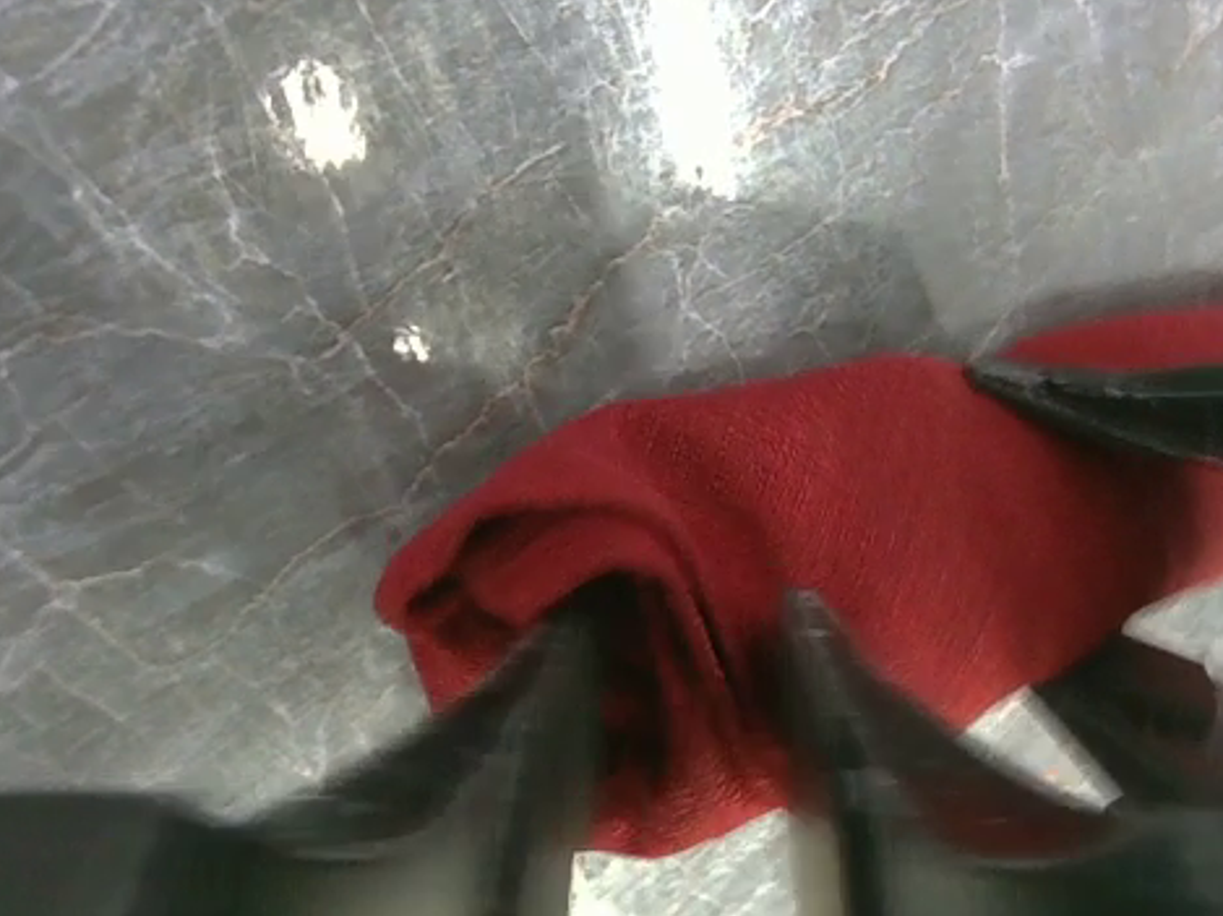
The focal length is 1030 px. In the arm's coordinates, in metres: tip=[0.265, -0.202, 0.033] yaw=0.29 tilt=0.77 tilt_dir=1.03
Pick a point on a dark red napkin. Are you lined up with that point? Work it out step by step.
Dark red napkin: at (981, 546)
Going straight down, the gripper lands at: (686, 614)
Offset right in the picture: about 0.054 m
Offset up in the picture: about -0.001 m
Picture right, in the arm's axes = (cos(yaw), sin(yaw)) = (cos(0.29), sin(0.29)) = (0.958, 0.286)
Picture up, in the arm's axes = (-sin(yaw), cos(yaw)) = (-0.286, 0.958)
Move = offset right * picture right + offset up * picture up = 0.054 * (0.958, 0.286) + (-0.001) * (-0.286, 0.958) = (0.052, 0.014) m
New position = tip + move = (0.265, -0.202) + (0.052, 0.014) = (0.317, -0.188) m
Distance to move = sqrt(0.052^2 + 0.014^2) = 0.054 m
Lined up (within 0.02 m)? 0.054 >= 0.02, so no
